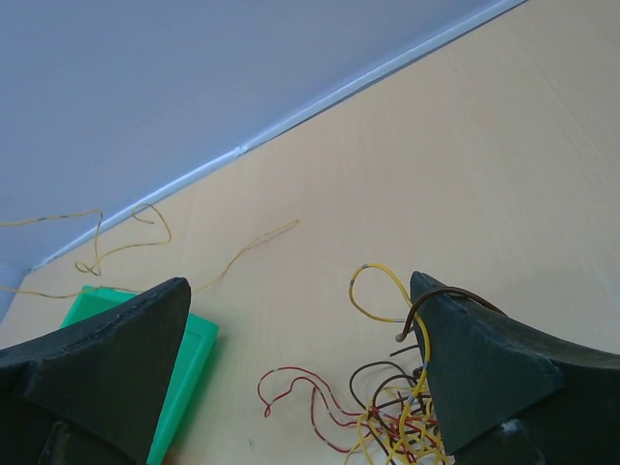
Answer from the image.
Relative to the camera, point 66,152 sits at a depth of 22.6 in.
The segment joining point 162,133 and point 513,385 has a length of 22.4 in.
The estimated depth of point 162,133 from the camera is 21.7 in.
The actual distance between point 66,152 and point 543,56 is close to 24.7 in.
The depth of point 281,59 is 18.4 in.
By my estimate, point 178,24 is 16.9 in from the camera.
Along the camera's viewing axis, point 543,56 is 13.3 in out.
Point 588,173 appears at a camera distance of 10.4 in.
